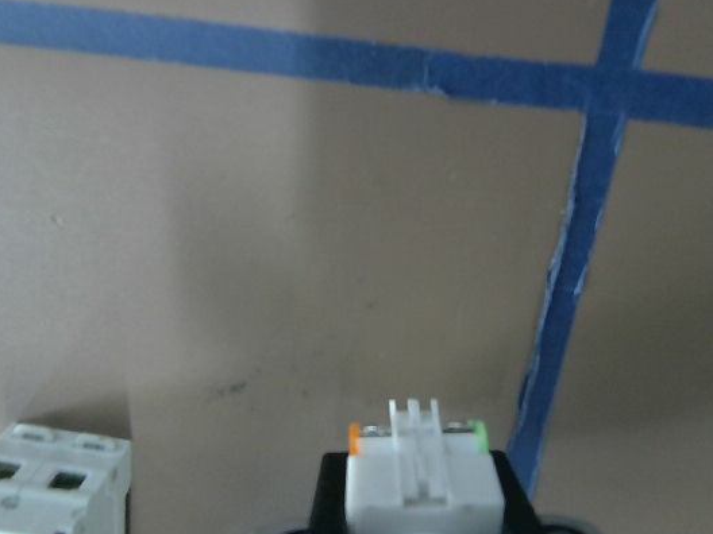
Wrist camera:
Less than 40 cm between the lens and the point at (187, 422)? -> yes
Estimate how far from the lens the point at (31, 220) is. Measure in centimetres. A rough figure will do. -> 16
Give me the depth of the point at (45, 262). Measure in centimetres. A rough figure will do. -> 17
Estimate depth: the point at (413, 316). Measure in centimetres. A rough figure will do. -> 17
What depth does the camera see the point at (436, 144) at? Measure in centimetres. A rough figure will do. -> 15
Work out how far the point at (548, 119) is from the camera's viewpoint. Measure in centimetres. A rough figure will do. -> 14
The point at (195, 80) — depth? Measure in centimetres. A rough figure will do. -> 15
What's the spatial distance between the point at (187, 422) and the point at (45, 262)? Measure in centimetres. A rough figure will do. -> 6
